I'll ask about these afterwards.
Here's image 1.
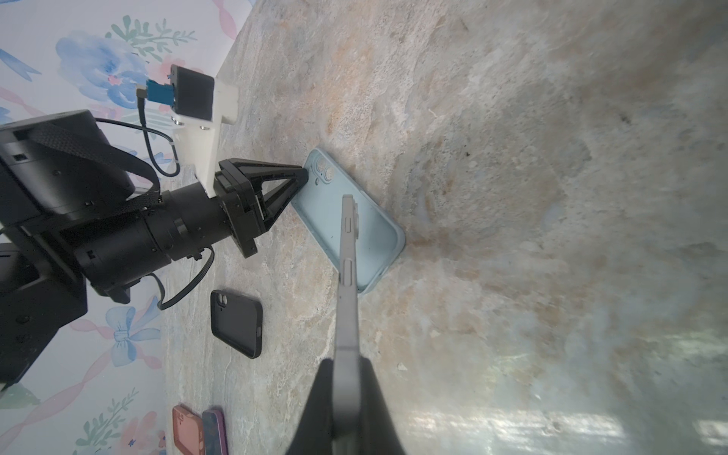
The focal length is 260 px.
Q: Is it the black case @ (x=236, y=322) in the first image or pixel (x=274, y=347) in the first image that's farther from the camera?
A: The black case @ (x=236, y=322) in the first image.
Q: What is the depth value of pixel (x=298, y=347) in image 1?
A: 30.5 centimetres.
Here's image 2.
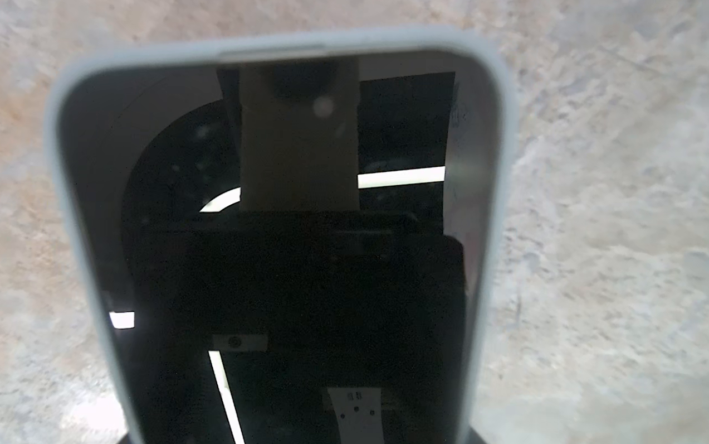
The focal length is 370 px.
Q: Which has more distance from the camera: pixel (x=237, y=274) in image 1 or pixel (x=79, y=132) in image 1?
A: Pixel (x=237, y=274) in image 1.
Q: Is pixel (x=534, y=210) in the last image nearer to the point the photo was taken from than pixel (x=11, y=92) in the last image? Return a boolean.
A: False
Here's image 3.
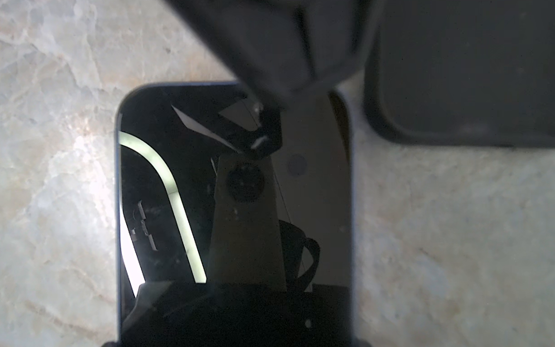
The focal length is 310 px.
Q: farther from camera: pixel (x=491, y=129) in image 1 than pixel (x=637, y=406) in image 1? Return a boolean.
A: True
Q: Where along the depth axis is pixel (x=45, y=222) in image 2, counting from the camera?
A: 8.3 centimetres.
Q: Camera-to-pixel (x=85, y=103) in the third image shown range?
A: 9.5 centimetres.
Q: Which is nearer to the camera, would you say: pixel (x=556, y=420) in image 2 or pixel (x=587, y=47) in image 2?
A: Pixel (x=587, y=47) in image 2.
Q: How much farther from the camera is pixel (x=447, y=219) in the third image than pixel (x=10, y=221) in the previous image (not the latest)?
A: 2.5 centimetres.
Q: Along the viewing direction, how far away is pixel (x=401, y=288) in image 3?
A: 10.4 centimetres.
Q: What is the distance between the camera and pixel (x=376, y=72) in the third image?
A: 10.1 centimetres.
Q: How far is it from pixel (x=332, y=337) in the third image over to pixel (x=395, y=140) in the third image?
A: 5.9 centimetres.
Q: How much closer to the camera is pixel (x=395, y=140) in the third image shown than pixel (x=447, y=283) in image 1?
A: 9.1 centimetres.
